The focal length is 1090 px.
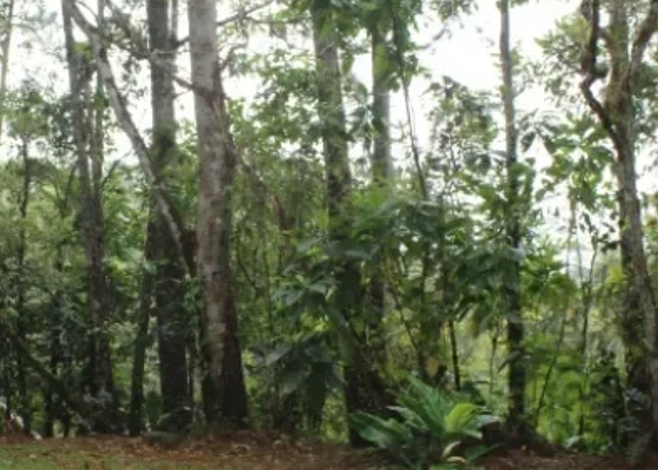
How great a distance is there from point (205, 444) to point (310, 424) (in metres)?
1.42

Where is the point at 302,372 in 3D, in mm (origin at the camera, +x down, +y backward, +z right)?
(1087, -8723, -215)

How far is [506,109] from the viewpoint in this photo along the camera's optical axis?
33.1 feet

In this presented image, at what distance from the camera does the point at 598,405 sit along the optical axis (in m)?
9.65

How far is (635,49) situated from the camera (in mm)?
8553

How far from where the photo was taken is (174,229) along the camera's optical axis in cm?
1023

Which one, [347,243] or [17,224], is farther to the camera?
[17,224]

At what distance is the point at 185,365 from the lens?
10845 millimetres

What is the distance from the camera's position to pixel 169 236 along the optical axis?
35.0 feet

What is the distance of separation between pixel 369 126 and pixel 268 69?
109 cm

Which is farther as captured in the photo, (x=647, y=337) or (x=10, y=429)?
(x=10, y=429)

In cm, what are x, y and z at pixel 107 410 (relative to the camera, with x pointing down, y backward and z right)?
(176, -1088, -221)

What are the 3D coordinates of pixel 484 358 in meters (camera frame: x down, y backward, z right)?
(1.36, -12.25, 1.71)

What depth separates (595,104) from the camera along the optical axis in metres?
8.48

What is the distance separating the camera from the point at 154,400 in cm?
1161

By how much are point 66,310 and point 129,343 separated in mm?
720

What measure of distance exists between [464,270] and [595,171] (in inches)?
60.7

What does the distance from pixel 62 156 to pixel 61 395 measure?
249cm

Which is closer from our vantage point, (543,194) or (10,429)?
(543,194)

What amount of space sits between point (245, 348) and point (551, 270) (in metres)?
2.99

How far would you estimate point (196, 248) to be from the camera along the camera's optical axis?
10.1 meters
